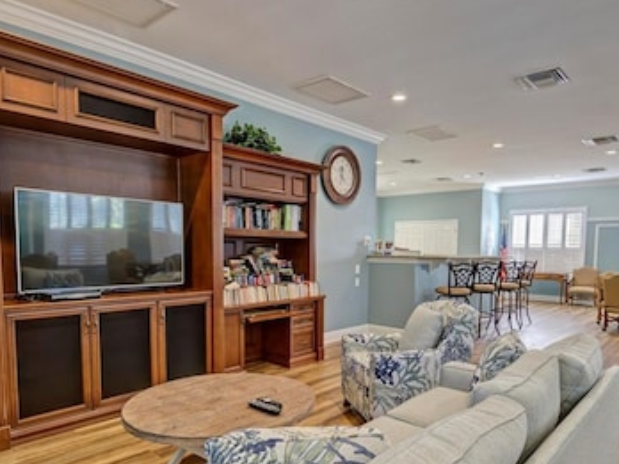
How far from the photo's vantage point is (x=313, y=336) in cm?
487

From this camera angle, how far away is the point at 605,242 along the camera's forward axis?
958 cm

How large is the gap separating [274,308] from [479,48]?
2.89m

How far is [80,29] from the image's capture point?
3601mm

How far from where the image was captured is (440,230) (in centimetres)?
1125

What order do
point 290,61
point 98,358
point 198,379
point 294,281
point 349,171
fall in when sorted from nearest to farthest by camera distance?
point 198,379 < point 98,358 < point 290,61 < point 294,281 < point 349,171

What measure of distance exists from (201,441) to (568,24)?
3.44 m

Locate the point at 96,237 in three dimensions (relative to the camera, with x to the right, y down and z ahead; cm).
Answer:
(-153, 6, 346)

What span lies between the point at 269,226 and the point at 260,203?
25 centimetres

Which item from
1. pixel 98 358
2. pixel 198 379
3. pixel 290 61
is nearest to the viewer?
pixel 198 379

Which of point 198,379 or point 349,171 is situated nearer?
point 198,379

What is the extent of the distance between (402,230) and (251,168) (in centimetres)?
821

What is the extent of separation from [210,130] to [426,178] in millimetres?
6931

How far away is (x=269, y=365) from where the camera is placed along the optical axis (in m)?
4.74

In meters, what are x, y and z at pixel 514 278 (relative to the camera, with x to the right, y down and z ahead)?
(3.39, 0.78, 7.26)

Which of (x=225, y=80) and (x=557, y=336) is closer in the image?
(x=225, y=80)

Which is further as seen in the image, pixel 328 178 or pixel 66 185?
pixel 328 178

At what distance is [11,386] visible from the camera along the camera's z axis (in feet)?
9.37

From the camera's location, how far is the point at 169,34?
3.64m

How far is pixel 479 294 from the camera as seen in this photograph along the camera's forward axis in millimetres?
6810

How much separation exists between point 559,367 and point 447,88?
334 cm

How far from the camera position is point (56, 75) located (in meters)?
3.13

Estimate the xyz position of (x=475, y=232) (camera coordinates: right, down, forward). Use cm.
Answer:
(393, 4, 1054)
